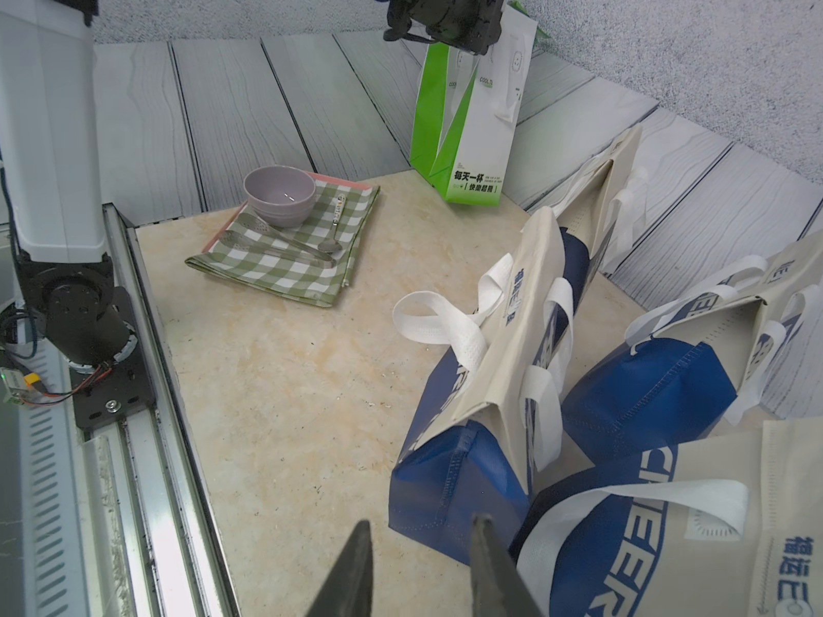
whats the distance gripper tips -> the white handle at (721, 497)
183 mm
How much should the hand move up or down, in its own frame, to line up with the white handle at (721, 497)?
69 mm down
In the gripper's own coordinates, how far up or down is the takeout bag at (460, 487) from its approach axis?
107 mm down
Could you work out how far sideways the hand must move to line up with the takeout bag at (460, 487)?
22 mm to the right
